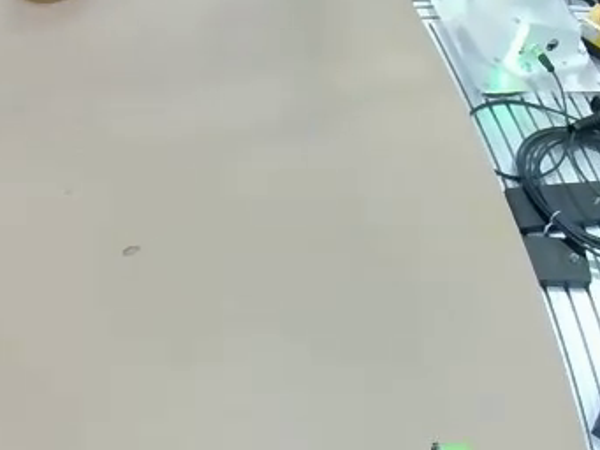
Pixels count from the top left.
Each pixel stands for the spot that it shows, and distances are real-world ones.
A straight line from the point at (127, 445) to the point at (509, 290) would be 0.350 m long.
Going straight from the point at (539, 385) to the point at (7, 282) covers 0.471 m.
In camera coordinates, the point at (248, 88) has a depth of 0.674 m.
